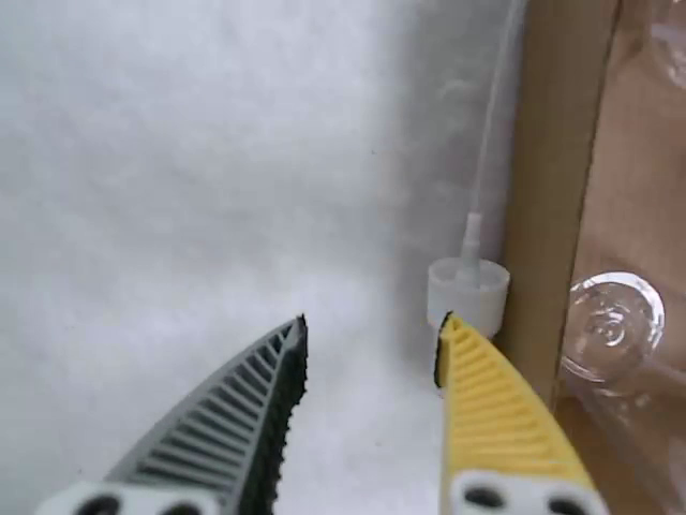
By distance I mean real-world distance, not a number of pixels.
d(pixel <301, 201>, pixel <674, 248>) - 11.8 centimeters
pixel <526, 103>/pixel <164, 342> closer to camera - Pixel <526, 103>
nearer the camera, pixel <301, 201> or pixel <76, 469> - Pixel <301, 201>
sensor-to-pixel <674, 248> distance - 15.3 centimeters
pixel <391, 426> distance from viewpoint - 17.0 centimeters
pixel <467, 32> camera range - 13.7 centimeters
